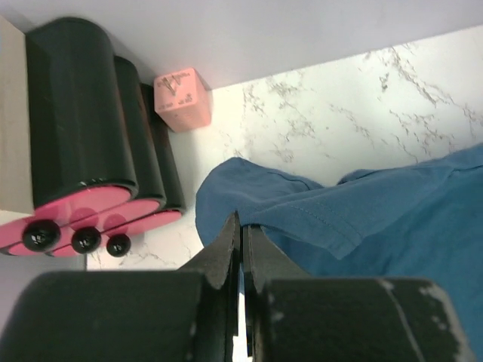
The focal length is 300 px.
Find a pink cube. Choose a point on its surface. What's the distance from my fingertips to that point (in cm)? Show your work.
Where the fingertips would meet: pixel (242, 219), depth ≈ 14.9 cm
Pink cube: pixel (183, 99), depth ≈ 38.9 cm
Forward = object depth - fingertip depth = 38.9 - 14.9 = 24.0 cm
Right of the fingertips ≈ -8.1 cm
Down from the fingertips ≈ -12.8 cm
Total distance = √(forward² + right² + down²) = √(24.0² + (-8.1)² + (-12.8)²) = 28.4 cm
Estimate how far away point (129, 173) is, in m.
0.268
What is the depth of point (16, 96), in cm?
26.3
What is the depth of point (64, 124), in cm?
26.3
